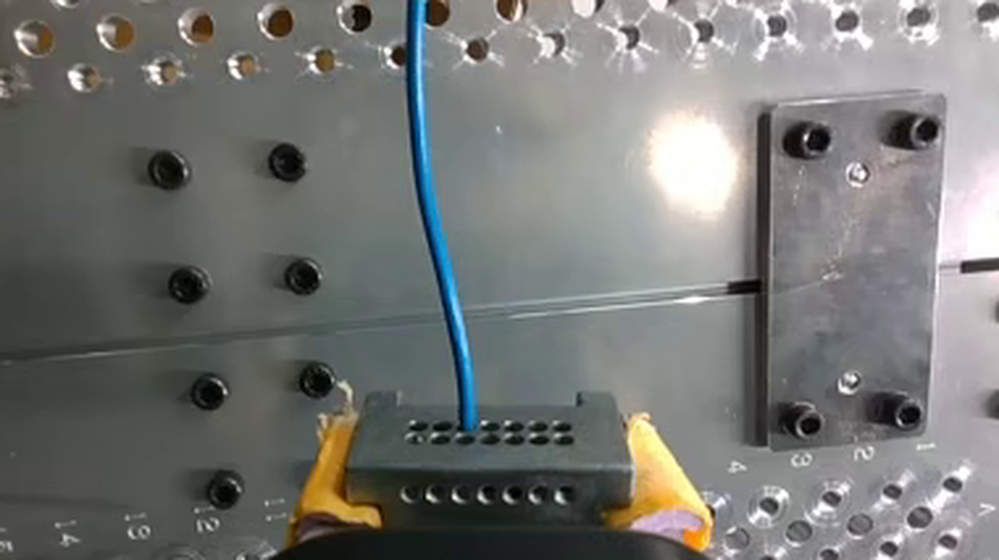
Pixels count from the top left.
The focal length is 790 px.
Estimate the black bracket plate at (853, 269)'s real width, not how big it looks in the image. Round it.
Around 0.05 m, I'd say.
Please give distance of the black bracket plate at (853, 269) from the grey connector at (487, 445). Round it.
roughly 0.16 m
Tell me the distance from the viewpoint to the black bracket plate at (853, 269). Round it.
The depth is 0.23 m.
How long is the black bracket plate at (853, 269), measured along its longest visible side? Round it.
It comes to about 0.10 m.
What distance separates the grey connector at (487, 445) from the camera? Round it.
The camera is 0.11 m from the grey connector at (487, 445).
